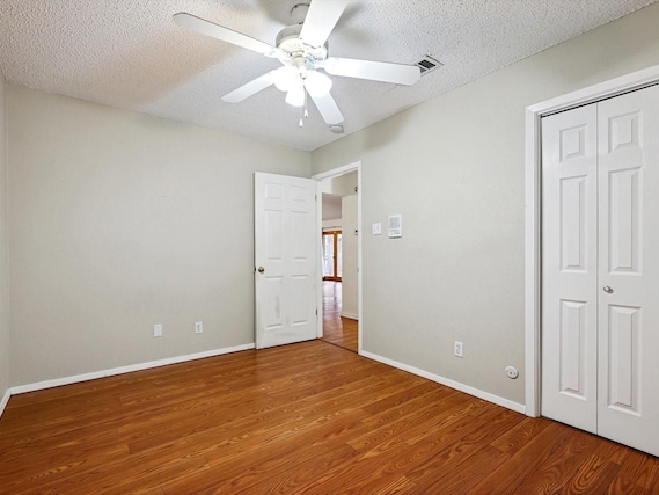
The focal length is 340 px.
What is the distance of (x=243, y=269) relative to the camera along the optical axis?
3.92 m

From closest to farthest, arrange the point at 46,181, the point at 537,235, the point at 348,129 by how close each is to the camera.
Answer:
the point at 537,235
the point at 46,181
the point at 348,129

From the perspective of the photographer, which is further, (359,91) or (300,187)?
(300,187)

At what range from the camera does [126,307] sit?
316cm

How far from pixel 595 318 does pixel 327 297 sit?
21.0 feet

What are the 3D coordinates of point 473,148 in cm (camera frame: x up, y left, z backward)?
(78, -114, -269)

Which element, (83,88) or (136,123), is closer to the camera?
(83,88)

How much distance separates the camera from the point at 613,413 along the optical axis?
2029 millimetres

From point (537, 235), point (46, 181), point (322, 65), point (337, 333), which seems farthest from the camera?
point (337, 333)

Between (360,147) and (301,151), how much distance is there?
1022 millimetres

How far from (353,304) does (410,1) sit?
4562 mm

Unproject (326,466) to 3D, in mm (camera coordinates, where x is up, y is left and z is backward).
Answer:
(-1167, 20, -1793)

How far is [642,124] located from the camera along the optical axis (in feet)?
6.28

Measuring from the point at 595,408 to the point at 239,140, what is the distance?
3.93 m

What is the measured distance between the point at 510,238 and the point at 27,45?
3.51 m

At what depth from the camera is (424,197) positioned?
10.1ft

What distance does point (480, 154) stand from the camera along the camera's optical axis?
2647 millimetres

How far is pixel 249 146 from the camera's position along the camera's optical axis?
3978mm

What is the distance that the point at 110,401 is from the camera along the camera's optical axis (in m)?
2.55

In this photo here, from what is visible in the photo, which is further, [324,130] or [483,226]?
[324,130]

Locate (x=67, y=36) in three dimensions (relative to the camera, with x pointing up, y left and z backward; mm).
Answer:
(1308, 1626, -2054)

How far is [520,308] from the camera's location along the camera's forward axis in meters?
2.41

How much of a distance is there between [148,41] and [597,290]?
10.5ft
